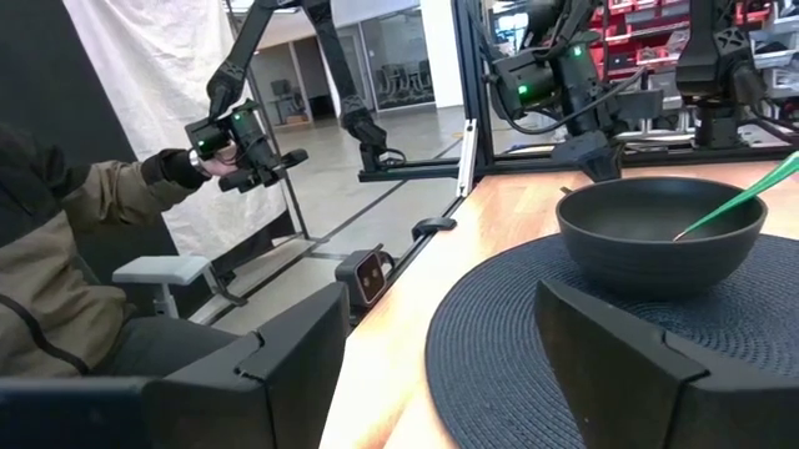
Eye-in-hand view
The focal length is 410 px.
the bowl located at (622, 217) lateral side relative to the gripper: Right.
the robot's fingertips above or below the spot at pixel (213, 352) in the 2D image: Above.
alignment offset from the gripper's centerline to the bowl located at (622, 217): Right by 8.4 inches; down by 3.0 inches.
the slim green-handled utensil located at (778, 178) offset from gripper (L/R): Right by 11.0 inches.
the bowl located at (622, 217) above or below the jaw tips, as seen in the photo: Above.
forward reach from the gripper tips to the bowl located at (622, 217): 11.3 inches.
